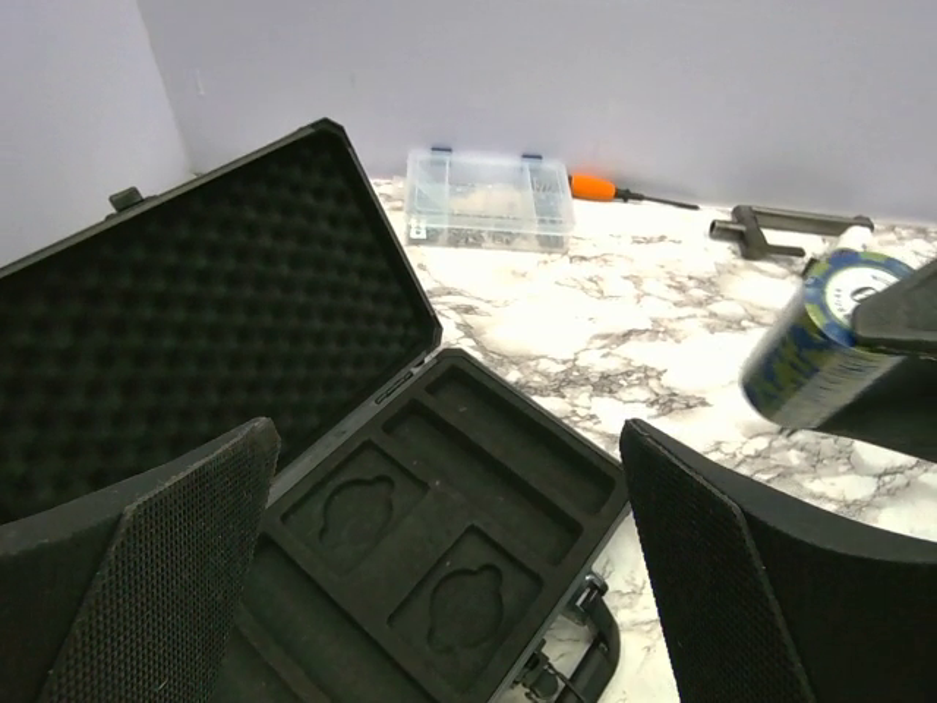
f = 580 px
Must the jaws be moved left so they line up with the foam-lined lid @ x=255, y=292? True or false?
true
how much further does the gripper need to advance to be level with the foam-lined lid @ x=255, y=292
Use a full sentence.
Projected onto the approach axis, the distance from the fingertips to the foam-lined lid @ x=255, y=292 comes to 229 millimeters.
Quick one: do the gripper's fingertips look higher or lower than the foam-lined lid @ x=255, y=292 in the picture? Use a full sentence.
The gripper's fingertips are lower in the picture.
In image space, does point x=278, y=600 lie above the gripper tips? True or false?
False.
